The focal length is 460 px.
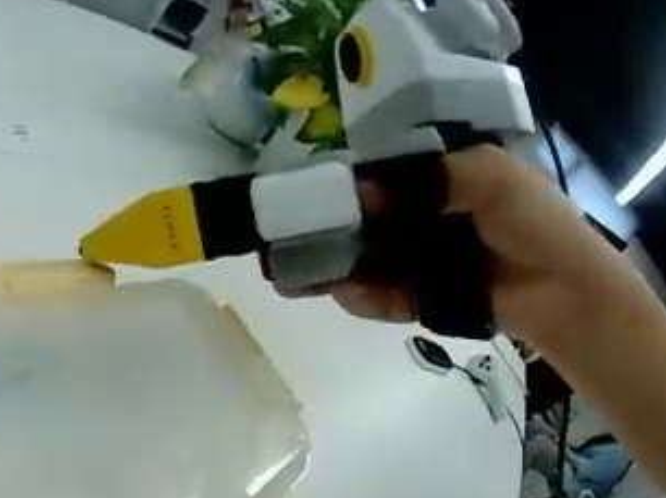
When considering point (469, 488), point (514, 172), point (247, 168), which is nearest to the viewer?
point (514, 172)

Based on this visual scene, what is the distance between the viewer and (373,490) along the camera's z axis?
0.33 m

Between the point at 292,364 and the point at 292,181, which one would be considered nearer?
the point at 292,181

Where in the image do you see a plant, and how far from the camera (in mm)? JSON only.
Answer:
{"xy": [310, 44], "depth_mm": 509}

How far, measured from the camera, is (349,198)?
126 mm

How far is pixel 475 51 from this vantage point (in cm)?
16.2

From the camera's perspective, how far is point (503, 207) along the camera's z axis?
0.15m

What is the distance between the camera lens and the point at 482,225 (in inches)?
6.32

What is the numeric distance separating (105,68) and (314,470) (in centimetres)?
59.5

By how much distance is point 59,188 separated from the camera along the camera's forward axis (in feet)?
0.99

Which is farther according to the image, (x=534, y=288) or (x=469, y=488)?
(x=469, y=488)

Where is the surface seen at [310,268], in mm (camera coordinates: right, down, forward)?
(-8, 7, 157)

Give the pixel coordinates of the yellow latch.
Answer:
(38, 279)

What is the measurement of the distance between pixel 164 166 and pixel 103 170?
0.10 metres

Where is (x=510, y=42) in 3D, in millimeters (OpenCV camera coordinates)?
(77, -84, 164)

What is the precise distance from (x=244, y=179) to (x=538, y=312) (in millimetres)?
122

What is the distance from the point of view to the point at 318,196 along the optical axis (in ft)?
0.41

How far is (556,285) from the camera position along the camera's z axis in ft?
0.53

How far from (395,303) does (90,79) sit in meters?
0.52
